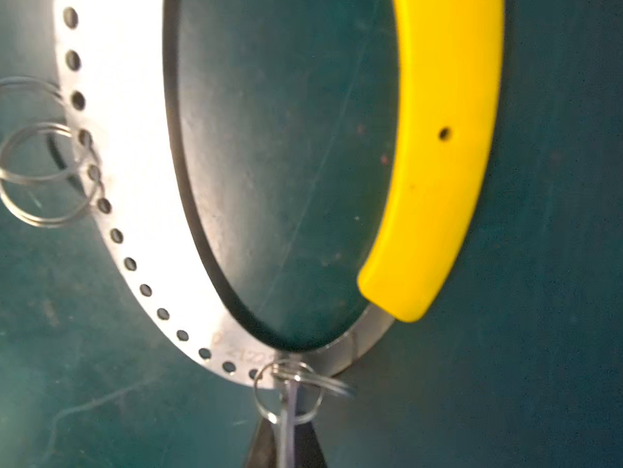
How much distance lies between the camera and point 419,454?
10.7 centimetres

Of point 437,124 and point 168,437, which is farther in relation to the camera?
point 168,437

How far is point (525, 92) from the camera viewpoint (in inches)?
2.76

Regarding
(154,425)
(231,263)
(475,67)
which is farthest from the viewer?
(154,425)

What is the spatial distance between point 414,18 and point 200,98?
0.146ft

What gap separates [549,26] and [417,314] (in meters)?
0.059

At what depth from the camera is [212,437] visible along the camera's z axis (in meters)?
0.114

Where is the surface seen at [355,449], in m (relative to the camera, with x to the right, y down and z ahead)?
(0.013, 0.062, 0.109)

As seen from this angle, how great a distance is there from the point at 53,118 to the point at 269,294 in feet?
0.222

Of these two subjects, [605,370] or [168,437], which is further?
[168,437]

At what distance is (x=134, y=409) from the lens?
113 millimetres

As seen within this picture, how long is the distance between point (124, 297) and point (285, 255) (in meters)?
0.051

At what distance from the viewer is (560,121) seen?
0.072m

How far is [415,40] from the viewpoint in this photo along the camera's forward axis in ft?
0.209

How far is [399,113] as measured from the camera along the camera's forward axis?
70 millimetres

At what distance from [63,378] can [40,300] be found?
3.0cm

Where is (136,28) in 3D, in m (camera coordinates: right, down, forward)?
(-0.037, -0.041, 0.069)

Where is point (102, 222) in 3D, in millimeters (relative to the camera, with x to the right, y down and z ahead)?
(-56, -3, 86)

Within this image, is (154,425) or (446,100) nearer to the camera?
(446,100)

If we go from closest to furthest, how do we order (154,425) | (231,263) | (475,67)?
(475,67)
(231,263)
(154,425)

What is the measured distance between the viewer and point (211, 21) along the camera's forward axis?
0.069 metres

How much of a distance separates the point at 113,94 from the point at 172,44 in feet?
0.059

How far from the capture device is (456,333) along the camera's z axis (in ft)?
0.297
